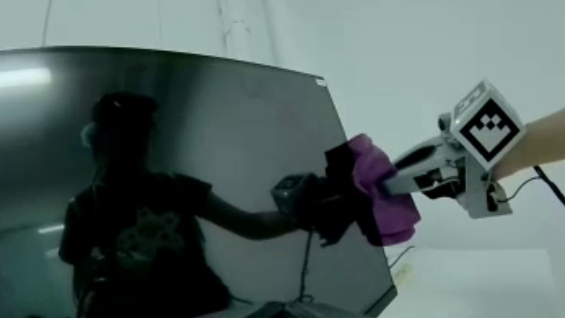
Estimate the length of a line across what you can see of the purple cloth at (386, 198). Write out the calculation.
True size ≈ 17.6 cm
Edges: (357, 135), (406, 241)
Size in pixels = √((406 − 357)² + (241 − 135)²) = 117 px
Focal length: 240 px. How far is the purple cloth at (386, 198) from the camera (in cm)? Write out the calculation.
Depth = focal length × true size ÷ size in pixels = 240 × 17.6 ÷ 117 = 36.1 cm
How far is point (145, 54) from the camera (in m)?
0.210
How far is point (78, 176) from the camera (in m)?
0.152
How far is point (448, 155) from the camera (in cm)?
26.7
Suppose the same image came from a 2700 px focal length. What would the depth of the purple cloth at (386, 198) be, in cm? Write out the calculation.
Depth = focal length × true size ÷ size in pixels = 2700 × 17.6 ÷ 117 = 406.2 cm
